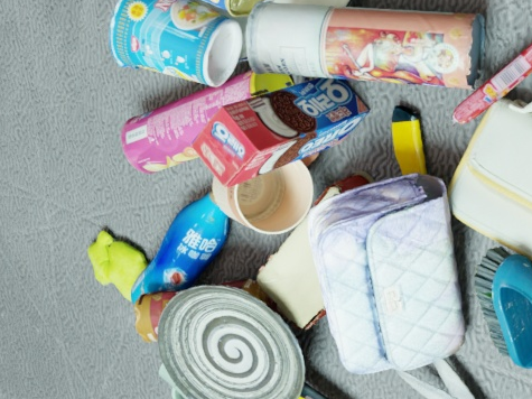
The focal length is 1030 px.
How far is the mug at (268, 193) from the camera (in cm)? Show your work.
Opposite edges: (212, 200), (313, 179)
True span ≈ 10.8 cm
Span in the image = √((313 − 212)² + (200 − 179)²) = 103 px
Depth = focal length × true span ÷ span in the image = 1030 × 10.8 ÷ 103 = 108.0 cm
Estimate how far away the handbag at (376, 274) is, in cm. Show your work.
Opposite edges: (370, 183), (406, 371)
True span ≈ 18.5 cm
Span in the image = √((406 − 370)² + (371 − 183)²) = 191 px
Depth = focal length × true span ÷ span in the image = 1030 × 18.5 ÷ 191 = 99.8 cm
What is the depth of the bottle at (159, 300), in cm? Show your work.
Opposite edges: (134, 322), (262, 288)
True span ≈ 15.1 cm
Span in the image = √((262 − 134)² + (322 − 288)²) = 132 px
Depth = focal length × true span ÷ span in the image = 1030 × 15.1 ÷ 132 = 117.8 cm
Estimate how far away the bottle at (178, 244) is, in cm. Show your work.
Opposite edges: (210, 195), (130, 301)
True span ≈ 15.5 cm
Span in the image = √((210 − 130)² + (301 − 195)²) = 133 px
Depth = focal length × true span ÷ span in the image = 1030 × 15.5 ÷ 133 = 120.0 cm
